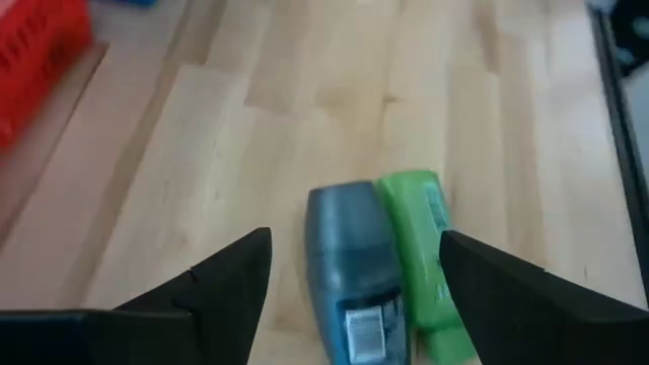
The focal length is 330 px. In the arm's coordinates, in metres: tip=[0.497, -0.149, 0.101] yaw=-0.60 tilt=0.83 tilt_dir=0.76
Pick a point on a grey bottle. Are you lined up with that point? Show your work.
Grey bottle: pixel (350, 269)
Going straight down, the gripper lands at: (307, 289)
Error right in the picture ~ 0.013 m
Error up in the picture ~ 0.003 m
Picture right, in the arm's axes = (cos(yaw), sin(yaw)) = (cos(-0.60), sin(-0.60)) = (0.825, -0.565)
Picture up, in the arm's axes = (-sin(yaw), cos(yaw)) = (0.565, 0.825)
Move = error right * picture right + error up * picture up = 0.013 * (0.825, -0.565) + 0.003 * (0.565, 0.825) = (0.012, -0.005) m
New position = tip + move = (0.497, -0.149) + (0.012, -0.005) = (0.509, -0.154) m
Distance to move = sqrt(0.012**2 + (-0.005)**2) = 0.013 m
Lined up (within 0.02 m)? 0.013 < 0.02, so yes
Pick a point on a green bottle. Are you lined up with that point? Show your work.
Green bottle: pixel (421, 259)
Going straight down, the gripper lands at: (307, 289)
Error right in the picture ~ 0.055 m
Error up in the picture ~ 0.011 m
Picture right, in the arm's axes = (cos(yaw), sin(yaw)) = (cos(-0.60), sin(-0.60)) = (0.825, -0.565)
Picture up, in the arm's axes = (-sin(yaw), cos(yaw)) = (0.565, 0.825)
Move = error right * picture right + error up * picture up = 0.055 * (0.825, -0.565) + 0.011 * (0.565, 0.825) = (0.052, -0.022) m
New position = tip + move = (0.497, -0.149) + (0.052, -0.022) = (0.549, -0.171) m
Distance to move = sqrt(0.052**2 + (-0.022)**2) = 0.056 m
Lined up (within 0.02 m)? 0.056 >= 0.02, so no
